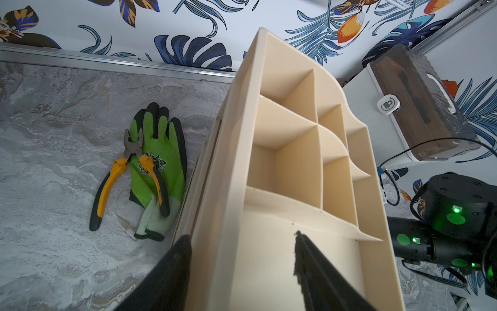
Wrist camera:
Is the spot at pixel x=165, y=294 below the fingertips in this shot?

Yes.

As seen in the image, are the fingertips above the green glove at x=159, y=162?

No.

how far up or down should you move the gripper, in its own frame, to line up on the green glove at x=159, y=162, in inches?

3.1 in down.

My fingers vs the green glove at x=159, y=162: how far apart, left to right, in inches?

6.2 in to the left.

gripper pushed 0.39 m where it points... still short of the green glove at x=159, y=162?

No.

